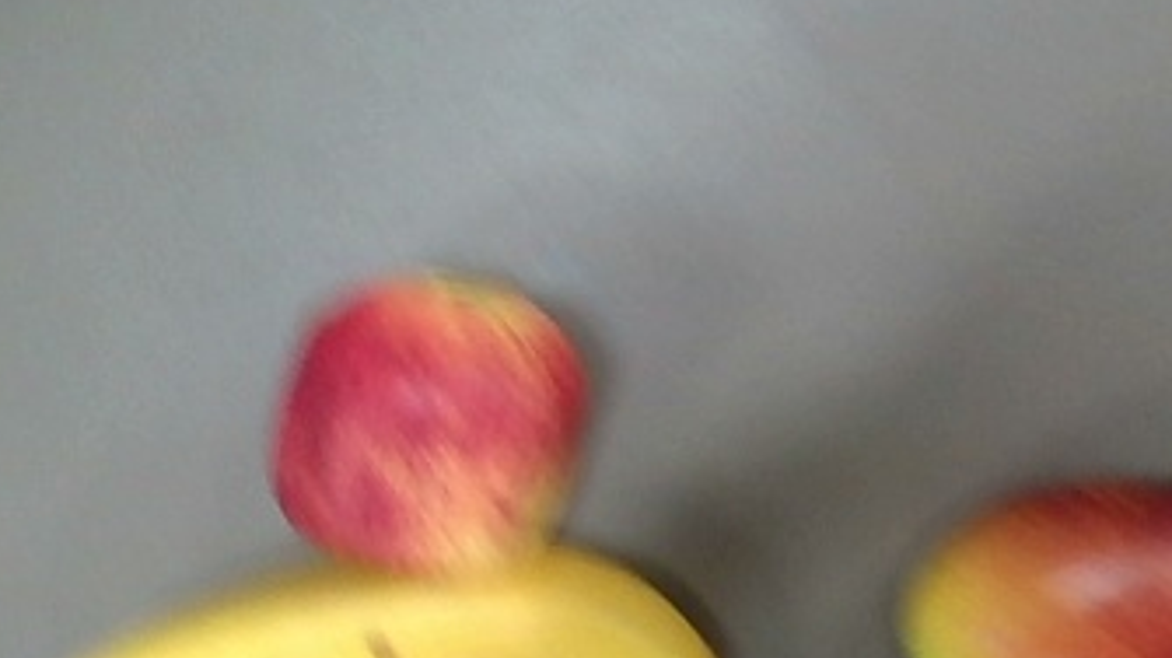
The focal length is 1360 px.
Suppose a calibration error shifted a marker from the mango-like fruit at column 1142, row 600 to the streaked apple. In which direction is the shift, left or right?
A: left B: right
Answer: A
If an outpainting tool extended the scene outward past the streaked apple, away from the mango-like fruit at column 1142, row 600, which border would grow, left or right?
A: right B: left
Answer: B
